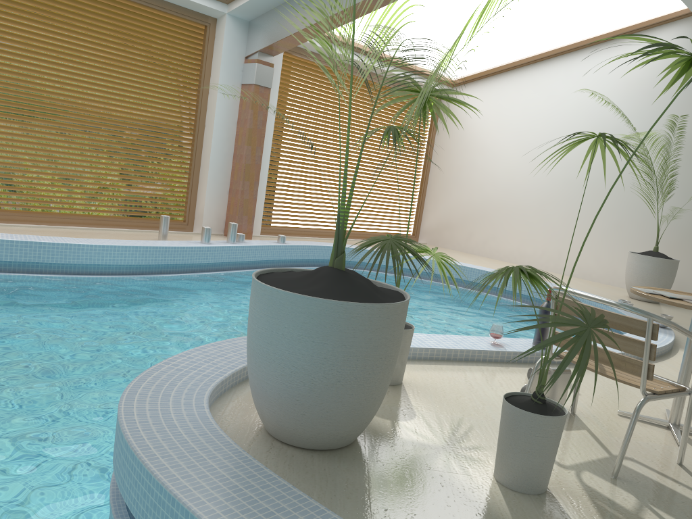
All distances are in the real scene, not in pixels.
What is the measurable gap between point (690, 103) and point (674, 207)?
167 cm

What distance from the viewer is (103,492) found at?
2342mm

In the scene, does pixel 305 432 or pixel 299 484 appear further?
pixel 305 432

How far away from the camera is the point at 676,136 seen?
359 inches

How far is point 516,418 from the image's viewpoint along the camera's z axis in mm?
2277

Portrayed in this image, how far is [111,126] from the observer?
7.84 metres

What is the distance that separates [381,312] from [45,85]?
661cm

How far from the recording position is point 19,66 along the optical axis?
6.94 metres

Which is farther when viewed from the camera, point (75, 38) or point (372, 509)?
point (75, 38)

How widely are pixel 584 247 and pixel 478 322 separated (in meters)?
4.40

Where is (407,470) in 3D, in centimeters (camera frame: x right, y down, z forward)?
(24, 83, 234)

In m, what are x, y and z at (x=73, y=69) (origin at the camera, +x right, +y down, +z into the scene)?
(-3.37, -2.35, 7.41)

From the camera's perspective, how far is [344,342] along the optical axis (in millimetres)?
2208

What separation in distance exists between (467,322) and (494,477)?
4226mm

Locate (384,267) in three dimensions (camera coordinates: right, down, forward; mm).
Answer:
(592, 120, 9285)

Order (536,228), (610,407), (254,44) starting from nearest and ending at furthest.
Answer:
(610,407)
(254,44)
(536,228)

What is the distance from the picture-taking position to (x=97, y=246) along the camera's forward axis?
6.01 meters

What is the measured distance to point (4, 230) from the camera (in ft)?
21.2

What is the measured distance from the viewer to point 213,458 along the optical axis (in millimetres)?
2050

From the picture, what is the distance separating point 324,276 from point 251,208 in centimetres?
651

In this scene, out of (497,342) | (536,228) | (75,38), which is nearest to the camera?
(497,342)

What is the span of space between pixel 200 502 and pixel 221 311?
3.71 metres

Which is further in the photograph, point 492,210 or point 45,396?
point 492,210
